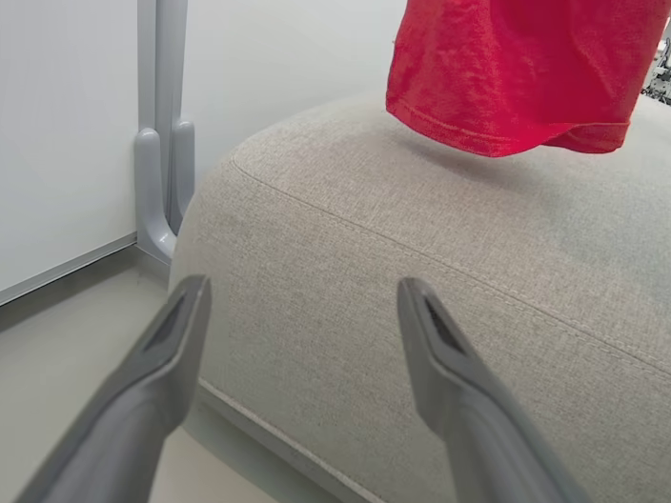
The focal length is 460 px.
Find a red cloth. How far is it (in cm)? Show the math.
Position in the image: (538, 12)
Endpoints: (395, 47), (656, 47)
Span in the image = 656 - 395 = 261 px
Real span ~ 16.9 cm
Distance = focal length * real span / span in the image = 460 * 16.9 / 261 = 29.8 cm
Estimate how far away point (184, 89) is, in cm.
65.5
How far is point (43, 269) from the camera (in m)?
0.59
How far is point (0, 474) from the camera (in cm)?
45.0
